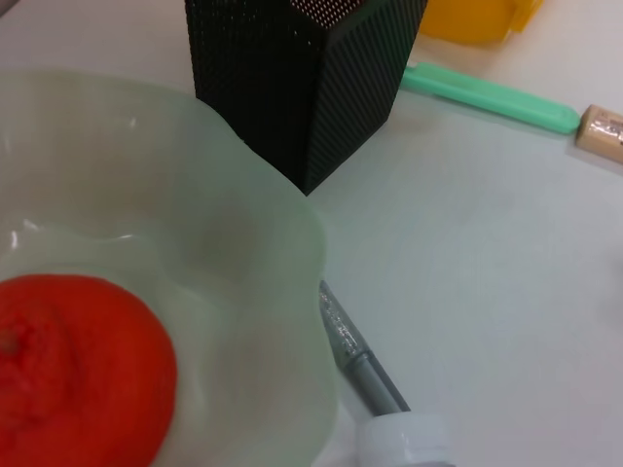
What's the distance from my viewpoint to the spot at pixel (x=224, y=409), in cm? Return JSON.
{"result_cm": 23.9}
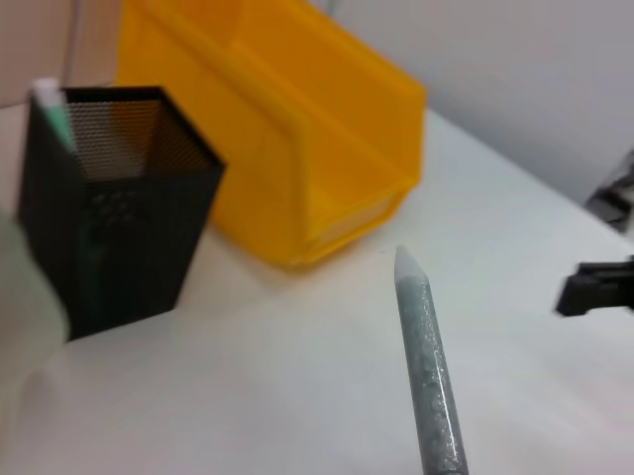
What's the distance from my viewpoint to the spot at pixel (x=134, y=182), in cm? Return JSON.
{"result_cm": 27.0}
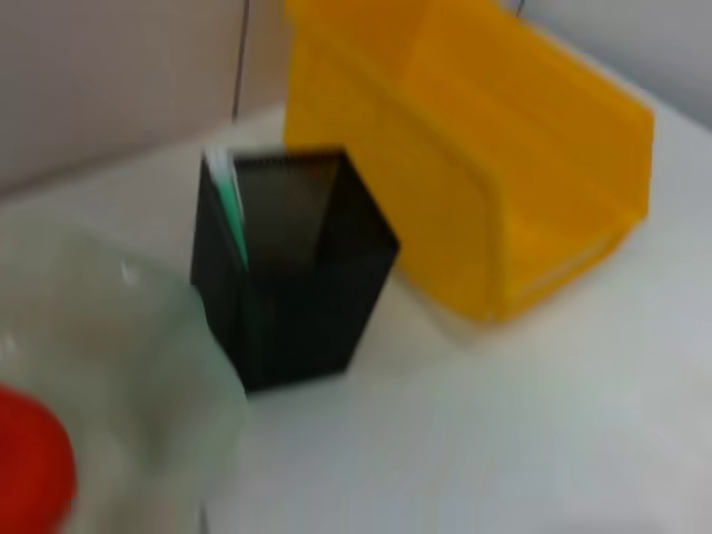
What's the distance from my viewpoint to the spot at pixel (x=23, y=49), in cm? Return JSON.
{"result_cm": 34.9}
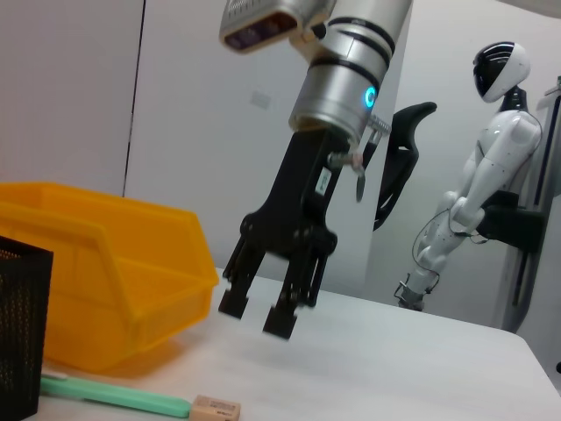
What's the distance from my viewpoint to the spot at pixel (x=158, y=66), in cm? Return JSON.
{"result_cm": 83.2}
